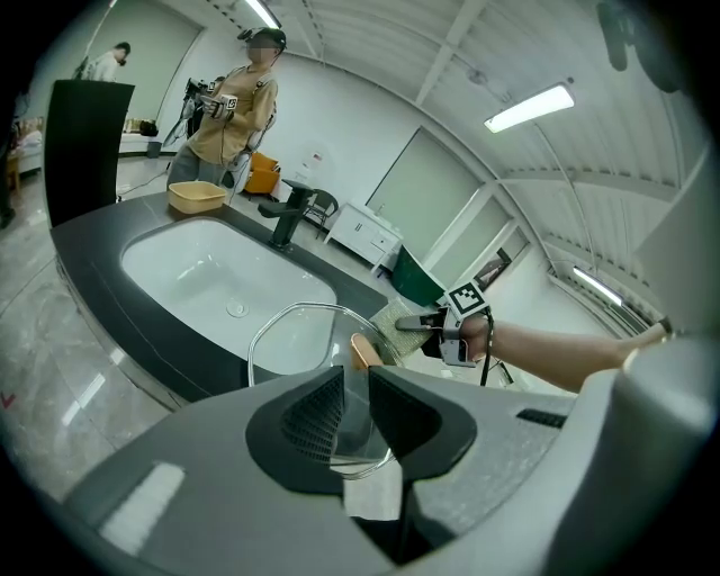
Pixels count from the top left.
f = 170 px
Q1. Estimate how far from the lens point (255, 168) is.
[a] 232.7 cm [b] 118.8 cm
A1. a

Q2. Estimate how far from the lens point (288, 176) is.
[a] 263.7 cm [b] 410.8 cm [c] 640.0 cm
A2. a

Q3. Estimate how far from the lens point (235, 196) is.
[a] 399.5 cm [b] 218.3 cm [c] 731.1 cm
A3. b

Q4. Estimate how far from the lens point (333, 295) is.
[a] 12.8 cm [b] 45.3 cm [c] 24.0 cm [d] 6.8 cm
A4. b

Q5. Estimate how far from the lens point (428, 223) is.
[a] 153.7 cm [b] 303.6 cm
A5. b

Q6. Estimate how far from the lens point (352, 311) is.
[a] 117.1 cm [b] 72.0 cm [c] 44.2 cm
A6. c

